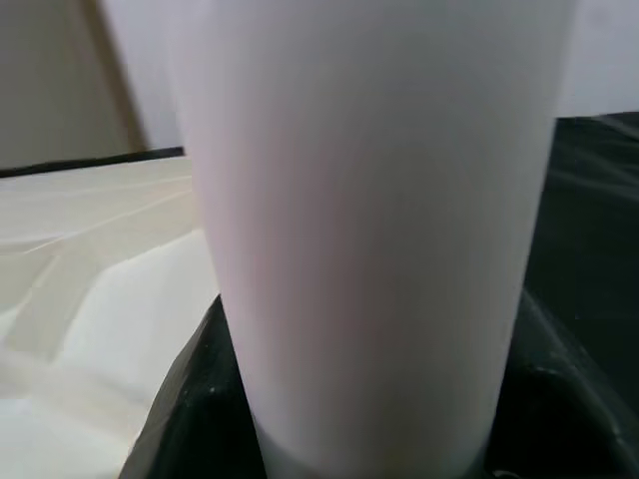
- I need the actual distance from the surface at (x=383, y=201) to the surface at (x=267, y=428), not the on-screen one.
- 1.4 inches
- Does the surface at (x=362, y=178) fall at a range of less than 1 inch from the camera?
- no
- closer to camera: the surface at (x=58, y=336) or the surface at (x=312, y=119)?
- the surface at (x=312, y=119)
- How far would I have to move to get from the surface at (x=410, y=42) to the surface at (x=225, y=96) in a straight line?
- 0.9 inches
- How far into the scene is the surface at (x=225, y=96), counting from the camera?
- 1.9 inches
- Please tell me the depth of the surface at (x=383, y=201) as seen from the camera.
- 1.9 inches
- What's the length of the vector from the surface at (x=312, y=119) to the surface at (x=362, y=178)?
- 0.4 inches
